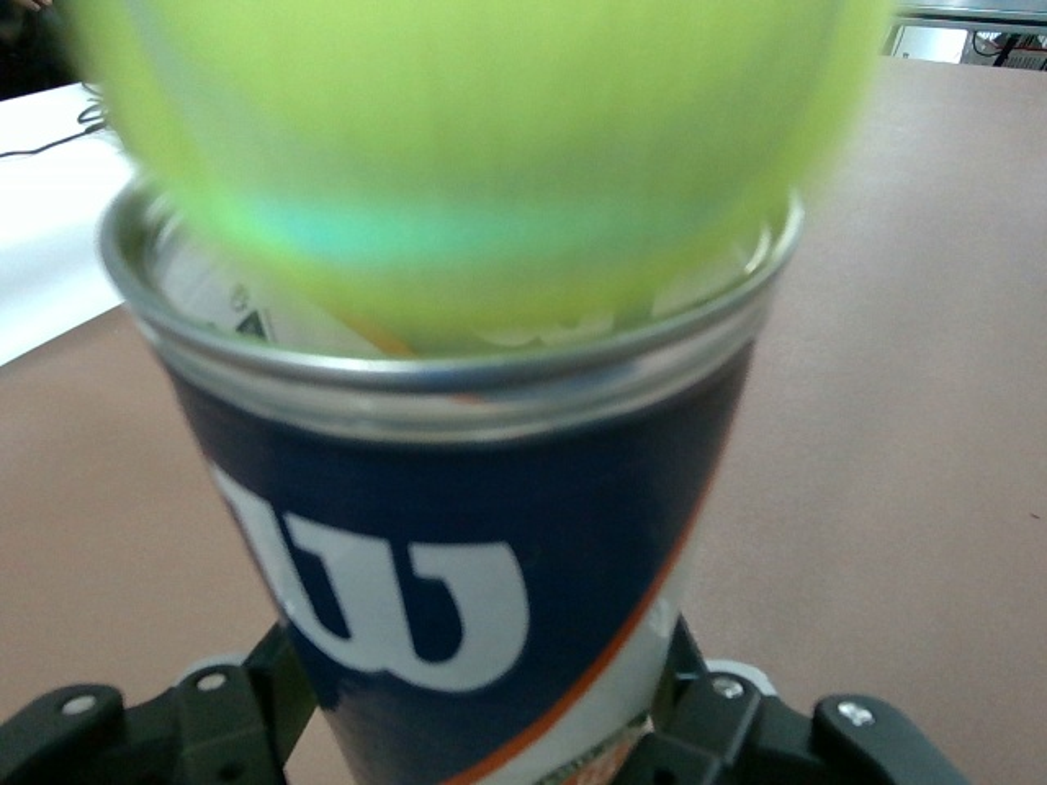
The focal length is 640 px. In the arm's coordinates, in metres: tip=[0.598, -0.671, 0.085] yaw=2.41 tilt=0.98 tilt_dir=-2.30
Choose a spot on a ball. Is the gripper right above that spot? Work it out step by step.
Ball: at (452, 170)
Going straight down, the gripper lands at: (504, 771)
Offset right in the image ~ 0.004 m
Offset up in the image ~ -0.010 m (measured parallel to the ground, though from here the point appears above the landing spot)
Image right, in the arm's axes = (cos(yaw), sin(yaw)) = (cos(2.41), sin(2.41)) = (-0.744, 0.668)
Image up, in the arm's axes = (-sin(yaw), cos(yaw)) = (-0.668, -0.744)
Move = offset right * image right + offset up * image up = 0.004 * (-0.744, 0.668) + (-0.010) * (-0.668, -0.744) = (0.004, 0.010) m
Target = tip + move = (0.598, -0.671) + (0.004, 0.010) = (0.602, -0.661) m
Length of the move = sqrt(0.004**2 + 0.010**2) = 0.011 m
Lined up (within 0.02 m)? 0.011 < 0.02, so yes
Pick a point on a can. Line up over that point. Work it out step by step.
Can: at (467, 524)
Going straight down, the gripper lands at: (504, 771)
Offset right in the image ~ 0.005 m (measured parallel to the ground, though from here the point appears left of the landing spot)
Offset up in the image ~ -0.041 m (measured parallel to the ground, though from here the point appears above the landing spot)
Image right, in the arm's axes = (cos(yaw), sin(yaw)) = (cos(2.41), sin(2.41)) = (-0.744, 0.668)
Image up, in the arm's axes = (-sin(yaw), cos(yaw)) = (-0.668, -0.744)
Move = offset right * image right + offset up * image up = 0.005 * (-0.744, 0.668) + (-0.041) * (-0.668, -0.744) = (0.024, 0.034) m
Target = tip + move = (0.598, -0.671) + (0.024, 0.034) = (0.622, -0.637) m
Length of the move = sqrt(0.024**2 + 0.034**2) = 0.042 m
Lined up before the move (within 0.02 m)? 0.042 >= 0.02, so no
